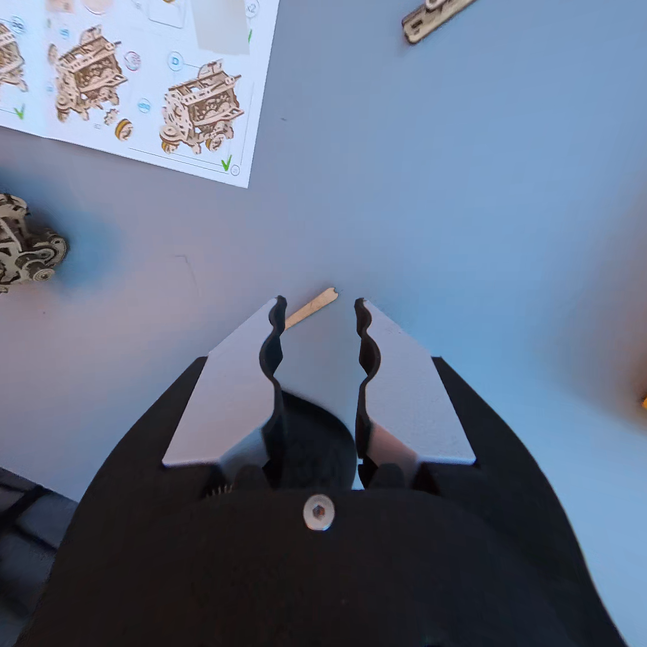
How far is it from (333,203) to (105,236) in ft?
0.56

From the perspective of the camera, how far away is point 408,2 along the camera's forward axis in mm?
146

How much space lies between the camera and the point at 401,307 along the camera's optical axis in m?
0.18

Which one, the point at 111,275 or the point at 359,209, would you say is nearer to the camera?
the point at 359,209

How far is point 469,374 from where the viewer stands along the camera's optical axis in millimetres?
184

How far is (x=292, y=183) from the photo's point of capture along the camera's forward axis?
17.4 centimetres

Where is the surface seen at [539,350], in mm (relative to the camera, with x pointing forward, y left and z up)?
(174, -138, -18)

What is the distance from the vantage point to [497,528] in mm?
51

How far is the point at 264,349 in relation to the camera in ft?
0.32

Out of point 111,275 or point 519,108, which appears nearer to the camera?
point 519,108

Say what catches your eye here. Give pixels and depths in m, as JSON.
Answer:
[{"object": "wooden model", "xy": [24, 245], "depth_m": 0.176}, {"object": "white instruction sheet", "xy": [147, 87], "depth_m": 0.171}]

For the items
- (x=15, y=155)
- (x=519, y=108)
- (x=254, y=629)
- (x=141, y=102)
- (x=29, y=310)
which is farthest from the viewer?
(x=29, y=310)

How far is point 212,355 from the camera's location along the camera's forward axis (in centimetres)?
9.4

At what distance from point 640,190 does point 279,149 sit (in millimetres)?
205

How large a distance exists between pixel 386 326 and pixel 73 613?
102 mm

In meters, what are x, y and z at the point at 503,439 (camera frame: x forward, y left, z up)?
(0.067, -0.044, -0.029)

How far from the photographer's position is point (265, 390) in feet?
0.26
